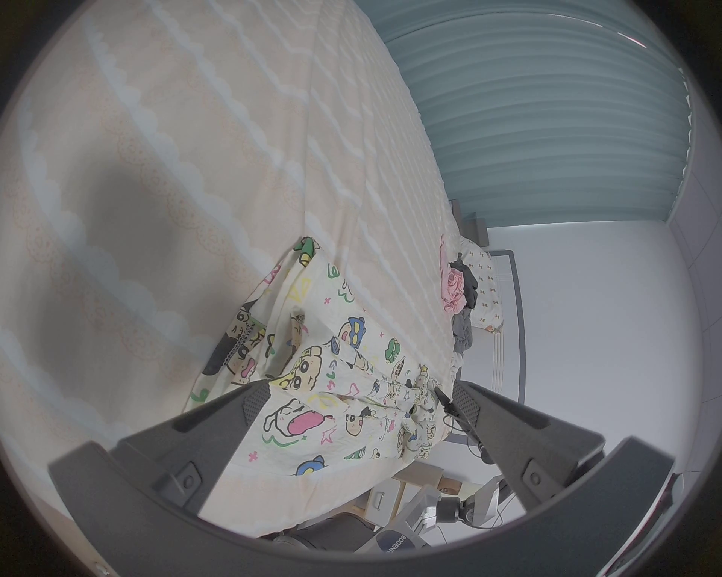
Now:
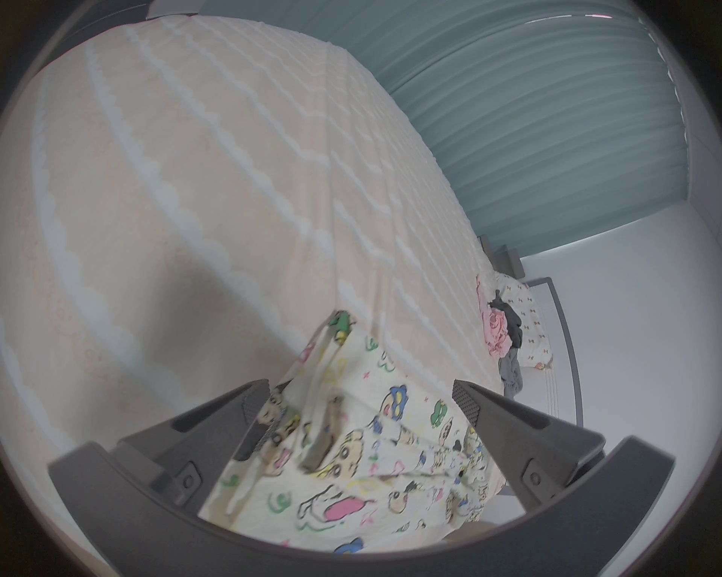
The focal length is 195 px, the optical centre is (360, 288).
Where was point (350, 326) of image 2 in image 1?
[314, 250]
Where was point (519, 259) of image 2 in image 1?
[485, 229]
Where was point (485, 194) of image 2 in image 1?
[463, 159]
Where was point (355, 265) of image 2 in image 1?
[322, 200]
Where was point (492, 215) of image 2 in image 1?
[466, 181]
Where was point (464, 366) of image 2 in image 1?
[419, 314]
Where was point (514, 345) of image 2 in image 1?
[469, 305]
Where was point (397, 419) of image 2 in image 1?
[354, 346]
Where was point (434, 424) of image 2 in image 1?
[388, 359]
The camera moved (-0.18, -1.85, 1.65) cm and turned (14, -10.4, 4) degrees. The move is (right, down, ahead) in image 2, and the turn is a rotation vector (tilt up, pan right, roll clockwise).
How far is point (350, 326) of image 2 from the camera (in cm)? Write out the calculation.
Match in image 1: (314, 250)
Lens distortion: small
Without the rotation = (314, 250) rotated by (-14, 10.4, -4) degrees = (350, 301)
Shift in y = 301 - 326 = -25 px
Pixels from centre = 301 - 288 = 13 px
Depth = (focal length · move down - pixels from centre · move ahead) / shift = (195 · (-1.85) - 13 · 1.65) / (-25) = (-360.75 - 21.45) / (-25) = -382.2 / (-25) = 15.3 cm
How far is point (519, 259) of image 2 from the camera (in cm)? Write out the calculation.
Match in image 1: (485, 229)
Lens distortion: too large to triangulate
Depth by eye ≈ 146.5 cm
